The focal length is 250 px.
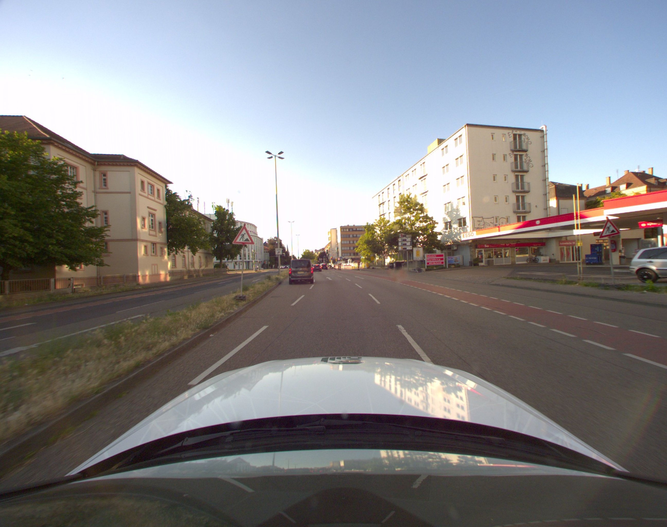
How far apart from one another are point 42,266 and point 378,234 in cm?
4612

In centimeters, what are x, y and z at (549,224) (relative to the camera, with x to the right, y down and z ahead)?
(1804, -319, 2132)

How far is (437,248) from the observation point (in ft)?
114

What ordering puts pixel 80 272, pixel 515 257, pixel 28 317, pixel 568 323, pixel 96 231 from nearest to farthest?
1. pixel 568 323
2. pixel 28 317
3. pixel 96 231
4. pixel 80 272
5. pixel 515 257

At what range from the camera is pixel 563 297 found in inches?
376

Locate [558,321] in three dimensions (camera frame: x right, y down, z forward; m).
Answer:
(5.24, 1.39, 5.93)

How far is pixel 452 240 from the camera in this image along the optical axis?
36.2 m

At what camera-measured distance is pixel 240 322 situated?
6.67m

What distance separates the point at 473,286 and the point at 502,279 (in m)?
3.64

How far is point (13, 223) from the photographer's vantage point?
499 inches

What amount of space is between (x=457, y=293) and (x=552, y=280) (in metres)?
6.48

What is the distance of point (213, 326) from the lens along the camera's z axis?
5.59m

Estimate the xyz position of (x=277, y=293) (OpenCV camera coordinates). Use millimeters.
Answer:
(-3155, 1598, 13010)

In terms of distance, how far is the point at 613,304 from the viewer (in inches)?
310

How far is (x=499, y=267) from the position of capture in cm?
2831

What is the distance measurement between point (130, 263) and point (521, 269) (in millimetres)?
38929

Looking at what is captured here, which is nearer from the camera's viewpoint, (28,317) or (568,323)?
(568,323)

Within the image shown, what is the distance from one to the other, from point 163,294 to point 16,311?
5.80 meters

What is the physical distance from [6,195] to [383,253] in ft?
157

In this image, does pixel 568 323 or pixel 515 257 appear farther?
pixel 515 257

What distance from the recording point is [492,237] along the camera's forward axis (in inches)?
1248

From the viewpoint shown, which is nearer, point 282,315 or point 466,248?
point 282,315

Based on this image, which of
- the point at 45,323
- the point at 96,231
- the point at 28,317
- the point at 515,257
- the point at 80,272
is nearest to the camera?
the point at 45,323
